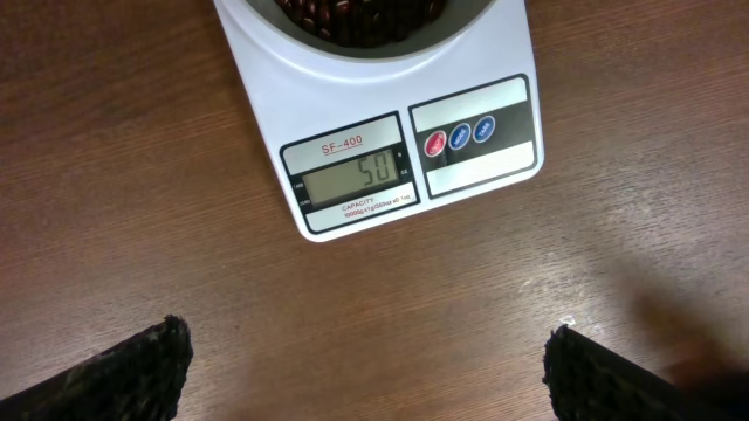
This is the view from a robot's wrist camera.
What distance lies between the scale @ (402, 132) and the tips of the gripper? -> 14.0 centimeters.
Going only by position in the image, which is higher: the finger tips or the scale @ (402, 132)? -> The scale @ (402, 132).
